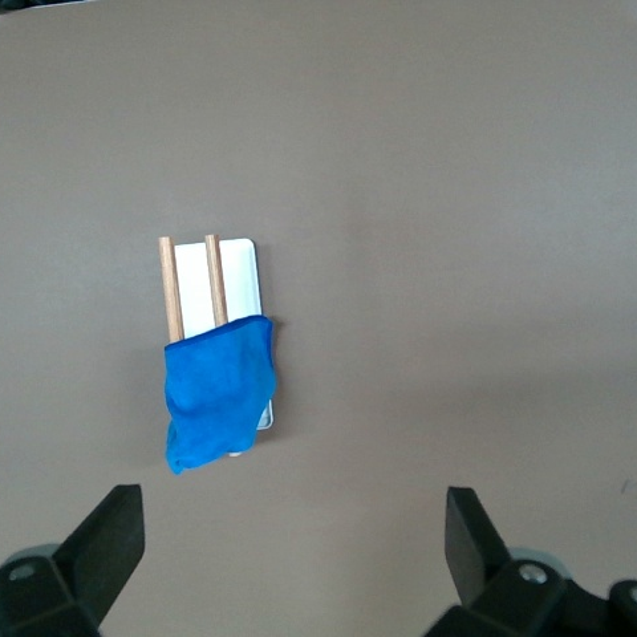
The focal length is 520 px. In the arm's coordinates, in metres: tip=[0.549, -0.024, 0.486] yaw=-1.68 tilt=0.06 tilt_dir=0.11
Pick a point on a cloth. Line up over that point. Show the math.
Cloth: at (220, 372)
Going straight down, the gripper lands at: (324, 360)
Offset right in the image ≈ -0.110 m
Offset up in the image ≈ 0.000 m
Image right, in the arm's axes = (cos(yaw), sin(yaw)) = (cos(-1.68), sin(-1.68)) = (-0.109, -0.994)
Image up, in the arm's axes = (-sin(yaw), cos(yaw)) = (0.994, -0.109)
Move = offset right × image right + offset up × image up = -0.110 × (-0.109, -0.994) + 0.000 × (0.994, -0.109) = (0.012, 0.109) m
Goal = tip + move = (0.549, -0.024) + (0.012, 0.109) = (0.561, 0.085) m
Distance to move = √(0.012² + 0.109²) = 0.110 m
Lined up to begin with (within 0.02 m)? 0.110 ≥ 0.02, so no
